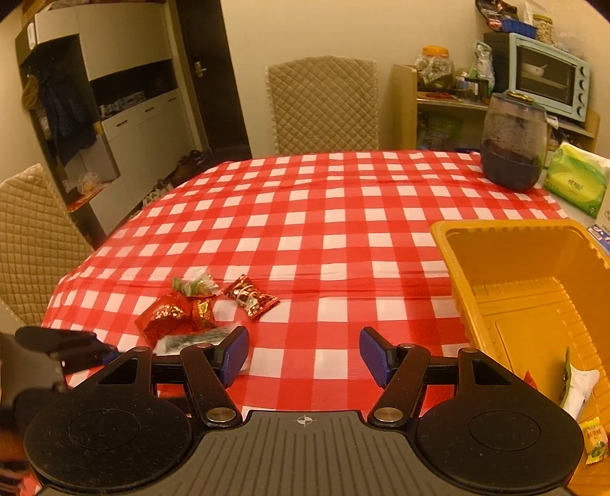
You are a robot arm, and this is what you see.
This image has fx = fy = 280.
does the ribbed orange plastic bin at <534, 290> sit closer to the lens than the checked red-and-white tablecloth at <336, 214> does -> yes
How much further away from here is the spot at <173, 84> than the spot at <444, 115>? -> Depth difference is 1246 mm.
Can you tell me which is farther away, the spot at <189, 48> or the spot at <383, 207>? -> The spot at <189, 48> is the more distant one.
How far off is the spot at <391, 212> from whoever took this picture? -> 372 mm.
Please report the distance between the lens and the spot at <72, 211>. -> Approximately 1531 mm.
